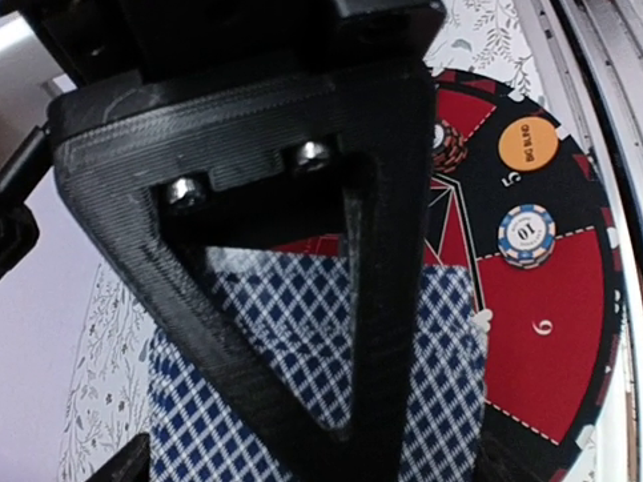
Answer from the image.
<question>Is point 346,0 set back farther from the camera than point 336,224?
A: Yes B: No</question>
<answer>B</answer>
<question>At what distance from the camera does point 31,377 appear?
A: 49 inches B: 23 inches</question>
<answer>B</answer>
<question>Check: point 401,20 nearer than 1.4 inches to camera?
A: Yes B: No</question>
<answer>B</answer>
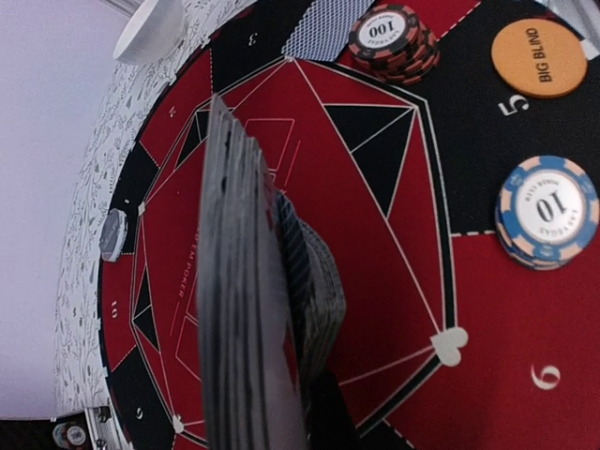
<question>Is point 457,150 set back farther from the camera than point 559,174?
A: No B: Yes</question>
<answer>B</answer>
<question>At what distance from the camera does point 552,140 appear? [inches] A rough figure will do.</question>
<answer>4 inches</answer>
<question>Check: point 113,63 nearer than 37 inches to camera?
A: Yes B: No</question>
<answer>A</answer>
